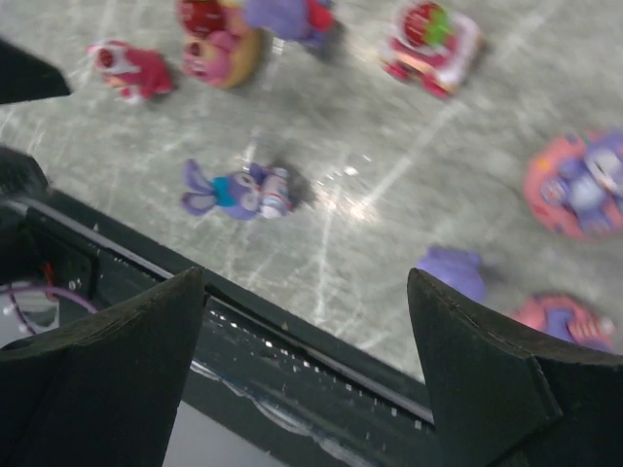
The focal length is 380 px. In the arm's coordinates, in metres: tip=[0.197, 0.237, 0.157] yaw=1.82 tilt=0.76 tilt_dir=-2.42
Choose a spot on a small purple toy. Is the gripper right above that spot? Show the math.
Small purple toy: pixel (455, 267)
Spot straight below the gripper: (393, 217)
Error right in the image ≈ 0.049 m
Error up in the image ≈ -0.020 m
Image right, in the arm's axes = (cos(yaw), sin(yaw)) = (cos(1.82), sin(1.82)) = (-0.247, 0.969)
Image up, in the arm's axes = (-sin(yaw), cos(yaw)) = (-0.969, -0.247)
Move = error right · image right + error up · image up = 0.049 · (-0.247, 0.969) + (-0.020) · (-0.969, -0.247) = (0.007, 0.052) m
New position = tip + move = (0.197, 0.237) + (0.007, 0.052) = (0.204, 0.289) m
Distance to move = √(0.007² + 0.052²) = 0.052 m
Lined up (within 0.02 m)? 0.052 ≥ 0.02, so no
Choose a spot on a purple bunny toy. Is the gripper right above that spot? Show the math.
Purple bunny toy: pixel (304, 21)
Spot straight below the gripper: (393, 217)
Error right in the image ≈ -0.053 m
Error up in the image ≈ 0.127 m
Image right, in the arm's axes = (cos(yaw), sin(yaw)) = (cos(1.82), sin(1.82)) = (-0.247, 0.969)
Image up, in the arm's axes = (-sin(yaw), cos(yaw)) = (-0.969, -0.247)
Move = error right · image right + error up · image up = -0.053 · (-0.247, 0.969) + 0.127 · (-0.969, -0.247) = (-0.110, -0.083) m
New position = tip + move = (0.197, 0.237) + (-0.110, -0.083) = (0.087, 0.154) m
Distance to move = √((-0.110)² + (-0.083)²) = 0.138 m
Lined up (within 0.02 m)? 0.138 ≥ 0.02, so no
